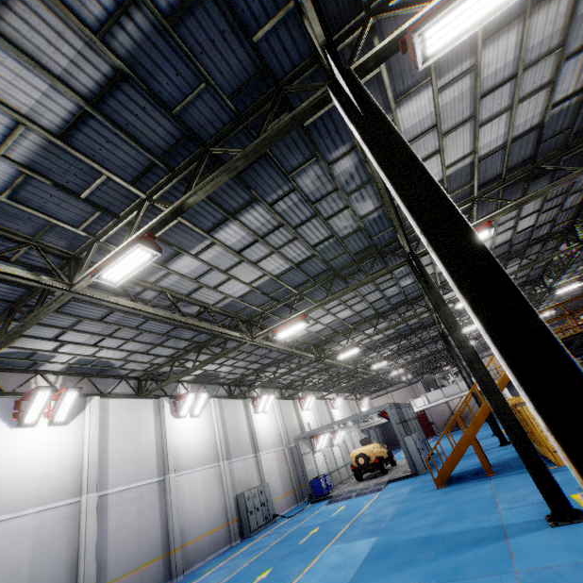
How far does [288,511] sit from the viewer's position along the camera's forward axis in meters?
21.9

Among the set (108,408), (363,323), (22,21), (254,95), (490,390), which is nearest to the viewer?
(22,21)

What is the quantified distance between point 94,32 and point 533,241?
19323 mm

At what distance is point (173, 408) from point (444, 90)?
61.7 ft

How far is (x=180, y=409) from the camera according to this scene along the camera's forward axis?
57.6ft

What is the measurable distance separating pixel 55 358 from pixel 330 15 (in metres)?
14.7

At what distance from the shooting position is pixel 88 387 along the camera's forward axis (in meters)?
14.2

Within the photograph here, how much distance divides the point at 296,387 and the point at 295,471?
26.4 ft

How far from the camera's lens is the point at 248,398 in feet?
78.0

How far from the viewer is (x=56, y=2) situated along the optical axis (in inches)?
158

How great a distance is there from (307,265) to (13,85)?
29.2ft

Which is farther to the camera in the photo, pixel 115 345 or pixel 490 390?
pixel 115 345

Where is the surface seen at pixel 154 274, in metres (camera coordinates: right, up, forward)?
(-4.37, 0.56, 9.54)

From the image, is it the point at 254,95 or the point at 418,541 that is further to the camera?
the point at 418,541

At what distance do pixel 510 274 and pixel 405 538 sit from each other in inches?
535

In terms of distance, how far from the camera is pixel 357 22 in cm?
524

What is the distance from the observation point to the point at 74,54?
4561 mm

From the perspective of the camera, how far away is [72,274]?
7558mm

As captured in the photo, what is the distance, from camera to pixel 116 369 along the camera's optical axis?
48.4 feet

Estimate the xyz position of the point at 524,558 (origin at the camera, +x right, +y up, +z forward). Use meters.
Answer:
(4.85, -5.58, 6.42)

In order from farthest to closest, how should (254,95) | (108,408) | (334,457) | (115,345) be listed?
(334,457), (108,408), (115,345), (254,95)

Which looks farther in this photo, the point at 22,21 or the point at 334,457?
the point at 334,457

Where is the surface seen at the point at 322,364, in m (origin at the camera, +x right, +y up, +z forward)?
(2.63, -6.30, 26.17)
